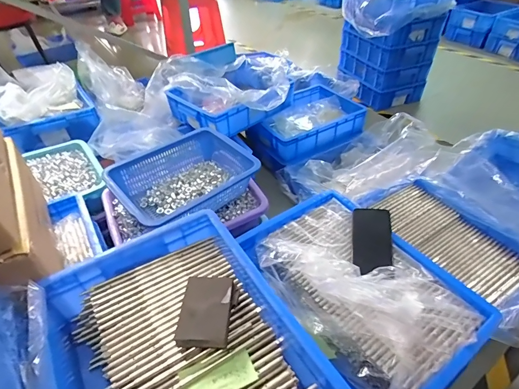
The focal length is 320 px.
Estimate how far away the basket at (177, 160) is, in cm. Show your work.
Edges: (122, 205), (248, 151)
Actual size: about 33.3 cm
Apparent size = sqrt((248 - 122)^2 + (205 - 151)^2) = 137 px
Distance = focal length * actual size / apparent size = 320 * 33.3 / 137 = 77.8 cm
